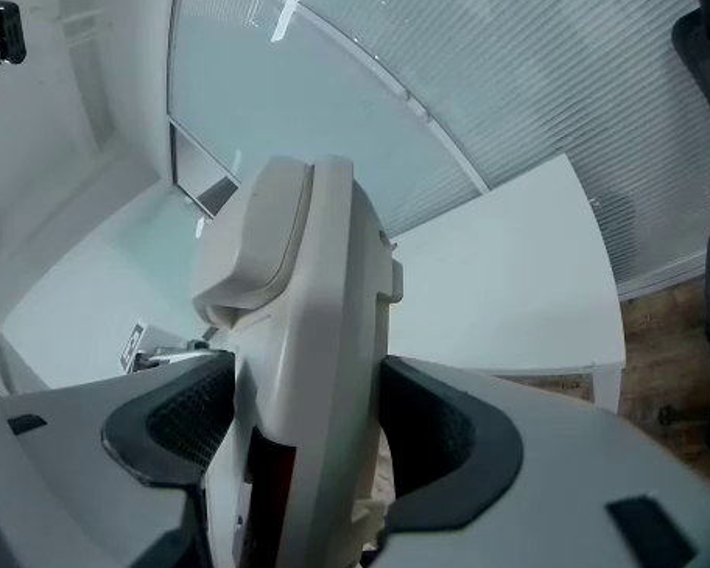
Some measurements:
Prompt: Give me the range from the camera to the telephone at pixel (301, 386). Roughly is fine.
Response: roughly 8 centimeters

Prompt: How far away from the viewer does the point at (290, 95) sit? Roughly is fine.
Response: roughly 71 centimeters

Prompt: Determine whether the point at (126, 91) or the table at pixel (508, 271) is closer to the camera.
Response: the table at pixel (508, 271)

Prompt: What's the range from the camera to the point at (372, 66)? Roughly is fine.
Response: roughly 54 centimeters

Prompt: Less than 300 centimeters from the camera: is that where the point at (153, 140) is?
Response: yes

